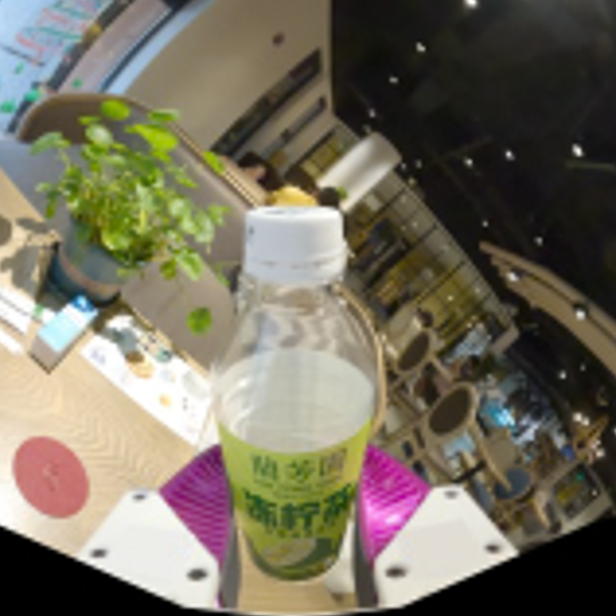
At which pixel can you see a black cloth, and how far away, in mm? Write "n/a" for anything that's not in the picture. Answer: n/a
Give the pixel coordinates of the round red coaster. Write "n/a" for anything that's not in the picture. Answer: [52, 473]
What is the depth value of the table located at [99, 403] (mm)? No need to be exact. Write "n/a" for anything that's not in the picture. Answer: 357 millimeters
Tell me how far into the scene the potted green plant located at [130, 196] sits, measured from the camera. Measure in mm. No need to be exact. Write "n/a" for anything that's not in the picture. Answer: 370 millimeters
